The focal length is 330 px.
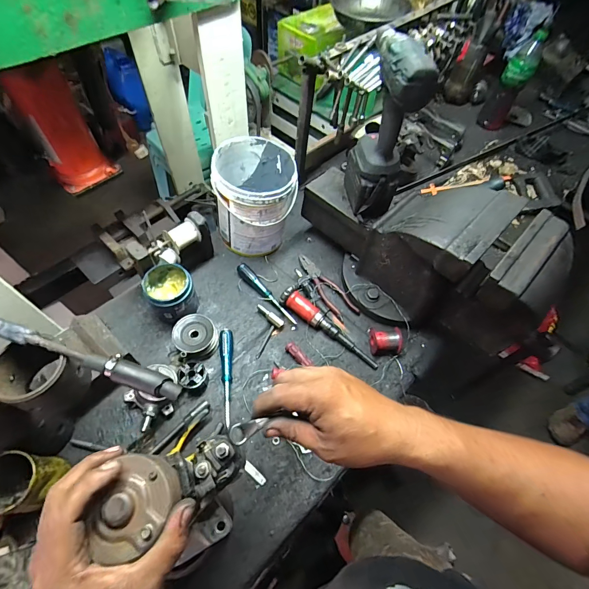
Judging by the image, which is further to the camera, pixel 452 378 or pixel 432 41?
pixel 452 378

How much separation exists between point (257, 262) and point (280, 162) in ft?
0.75

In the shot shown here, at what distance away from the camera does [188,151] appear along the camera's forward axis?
111.3cm

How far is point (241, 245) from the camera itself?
77.1 cm

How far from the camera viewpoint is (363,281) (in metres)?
0.76

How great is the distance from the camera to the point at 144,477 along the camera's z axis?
279 mm

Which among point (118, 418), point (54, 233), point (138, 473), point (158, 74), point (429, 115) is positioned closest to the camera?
point (138, 473)

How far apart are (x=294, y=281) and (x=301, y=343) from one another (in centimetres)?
15.0

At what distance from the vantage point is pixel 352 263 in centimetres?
76.9

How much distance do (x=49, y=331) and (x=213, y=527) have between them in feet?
2.07

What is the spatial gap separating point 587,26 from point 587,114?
2.979 ft

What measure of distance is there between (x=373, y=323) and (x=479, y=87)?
94.7 centimetres

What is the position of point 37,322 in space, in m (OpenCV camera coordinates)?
(-0.582, 0.064, 0.749)

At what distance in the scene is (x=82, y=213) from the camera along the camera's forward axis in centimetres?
218.0

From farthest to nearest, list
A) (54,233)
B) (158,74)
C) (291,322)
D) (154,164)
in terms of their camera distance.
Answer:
(54,233) > (154,164) > (158,74) > (291,322)

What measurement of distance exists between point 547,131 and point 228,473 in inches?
51.32

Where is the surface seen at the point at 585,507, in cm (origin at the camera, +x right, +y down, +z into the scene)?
(25.0, 18.3, 28.5)

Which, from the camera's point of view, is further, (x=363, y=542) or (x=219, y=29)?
(x=363, y=542)

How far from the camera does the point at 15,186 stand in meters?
1.96

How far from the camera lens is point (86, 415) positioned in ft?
1.98

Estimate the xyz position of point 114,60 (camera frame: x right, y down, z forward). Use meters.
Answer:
(-1.172, -1.528, 2.160)

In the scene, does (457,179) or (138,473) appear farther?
(457,179)

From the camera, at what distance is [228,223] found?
73.1 centimetres
